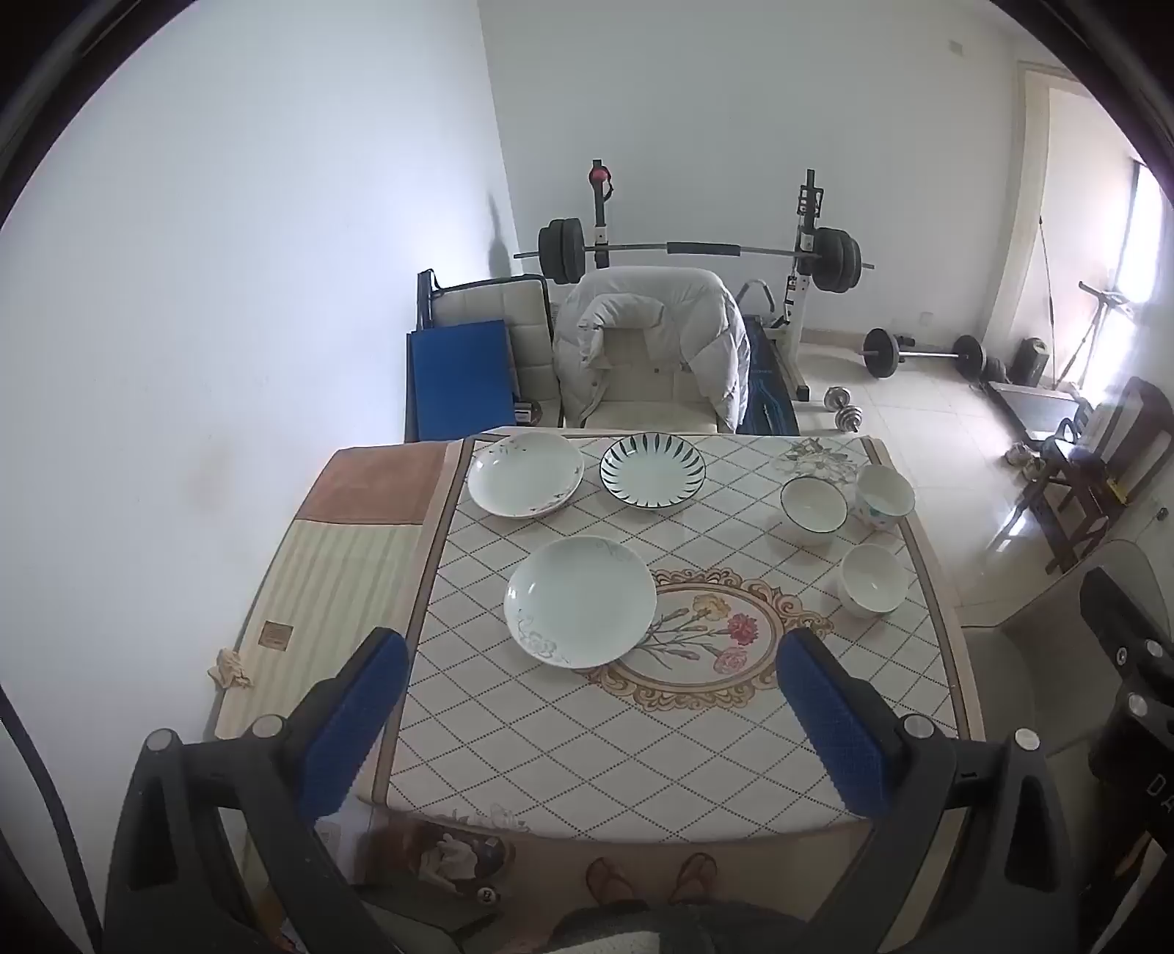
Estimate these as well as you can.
Operator: Determine the distance from the diamond-dotted cloth at (507, 740) to the pale plate at (580, 601). Use centimetres. Answer in a sentence.
Robot: The Euclidean distance from the diamond-dotted cloth at (507, 740) to the pale plate at (580, 601) measures 21.2 centimetres.
Operator: Find the true width of the pale plate at (580, 601). Use centimetres. Answer in a sentence.
Robot: The real-world width of the pale plate at (580, 601) is close to 20.5 centimetres.
Operator: Could you figure out which of the pale plate at (580, 601) and the diamond-dotted cloth is farther away? Answer in a sentence.
Robot: Checking the pale plate at (580, 601) against the diamond-dotted cloth, the farther from the camera turns out to be the pale plate.
